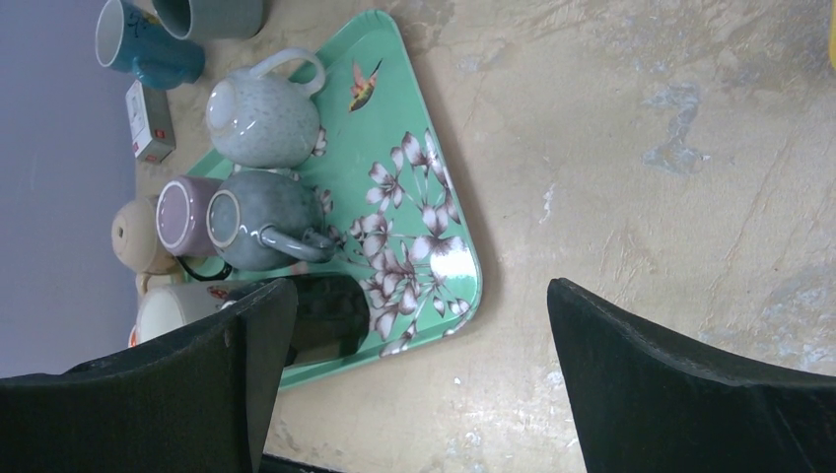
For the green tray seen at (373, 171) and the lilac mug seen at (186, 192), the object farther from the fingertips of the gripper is the lilac mug.
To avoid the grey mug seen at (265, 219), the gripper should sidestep right.
